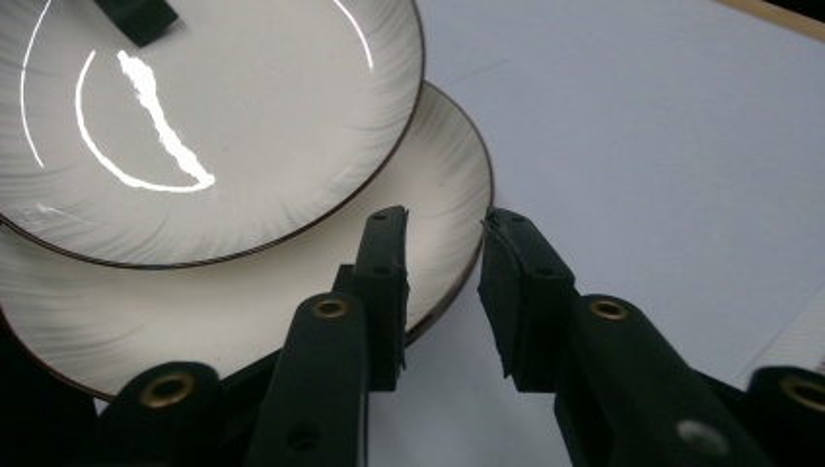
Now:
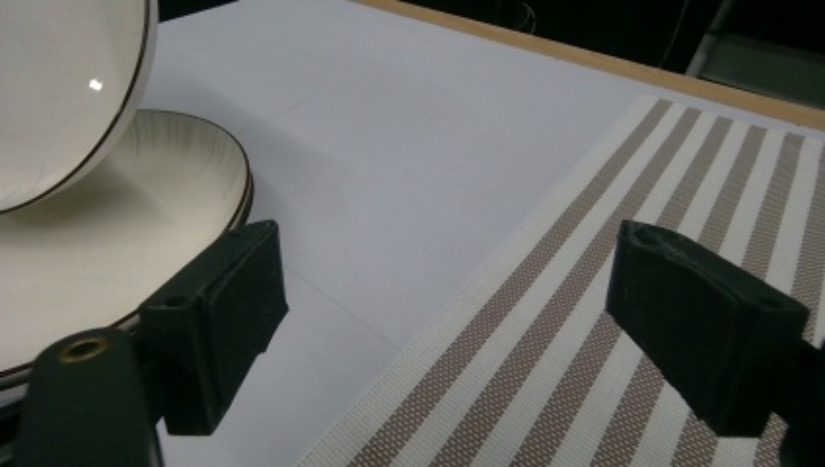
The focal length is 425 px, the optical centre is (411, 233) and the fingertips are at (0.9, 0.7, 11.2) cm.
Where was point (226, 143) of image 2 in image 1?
[466, 135]
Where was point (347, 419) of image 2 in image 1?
out of view
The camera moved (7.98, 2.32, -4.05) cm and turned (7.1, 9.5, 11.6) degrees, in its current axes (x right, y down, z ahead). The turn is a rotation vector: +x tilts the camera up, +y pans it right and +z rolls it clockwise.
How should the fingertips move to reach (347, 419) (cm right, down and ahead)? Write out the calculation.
Same point in image 1: out of view, so can't triangulate
Estimated depth ≈ 16.3 cm
Right of the camera = (x - centre x) · depth / focal length = (347 - 411) · 16.3 / 425 = -2.5 cm
Down from the camera = (y - centre y) · depth / focal length = (419 - 233) · 16.3 / 425 = 7.1 cm
Offset = (right, down, depth) - fingertips = (-2.5, 7.1, 16.3) - (0.9, 0.7, 11.2) = (-3.4, 6.4, 5.1) cm
Between the fingers? no
